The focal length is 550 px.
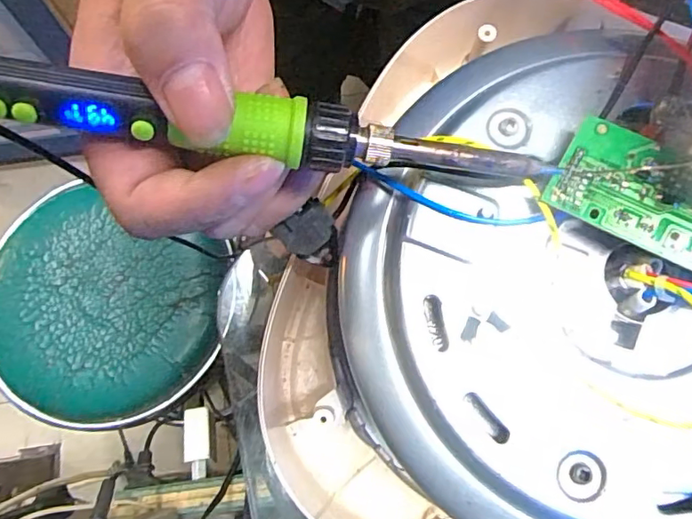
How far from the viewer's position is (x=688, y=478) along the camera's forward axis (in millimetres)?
182

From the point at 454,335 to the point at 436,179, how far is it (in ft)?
0.188

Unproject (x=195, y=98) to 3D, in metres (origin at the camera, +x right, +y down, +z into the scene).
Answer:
(-0.041, -0.044, 0.149)

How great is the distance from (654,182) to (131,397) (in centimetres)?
59.8

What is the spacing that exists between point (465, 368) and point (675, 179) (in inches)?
3.68

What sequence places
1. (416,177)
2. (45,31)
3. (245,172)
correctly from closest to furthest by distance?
(245,172), (416,177), (45,31)

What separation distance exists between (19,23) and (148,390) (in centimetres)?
64.8

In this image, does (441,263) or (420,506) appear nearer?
(441,263)

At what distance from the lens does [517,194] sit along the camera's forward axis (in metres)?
0.202

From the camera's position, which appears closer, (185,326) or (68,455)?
(185,326)

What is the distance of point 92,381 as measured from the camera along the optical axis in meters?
0.636

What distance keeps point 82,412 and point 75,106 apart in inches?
22.32

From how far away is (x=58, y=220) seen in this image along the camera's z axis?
69.5cm

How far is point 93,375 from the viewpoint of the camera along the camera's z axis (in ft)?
2.091

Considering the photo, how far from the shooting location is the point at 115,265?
673 millimetres

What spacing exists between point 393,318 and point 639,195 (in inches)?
3.64

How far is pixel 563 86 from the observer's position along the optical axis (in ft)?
0.685

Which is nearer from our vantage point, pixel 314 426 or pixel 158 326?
pixel 314 426

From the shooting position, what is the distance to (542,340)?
191 millimetres

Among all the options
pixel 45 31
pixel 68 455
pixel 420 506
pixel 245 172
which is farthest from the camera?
pixel 68 455

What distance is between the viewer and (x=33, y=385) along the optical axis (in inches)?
25.31

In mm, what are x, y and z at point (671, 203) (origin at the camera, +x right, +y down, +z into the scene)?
(106, -18, 179)

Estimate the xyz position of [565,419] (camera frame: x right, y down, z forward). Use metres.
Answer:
(0.074, 0.054, 0.186)
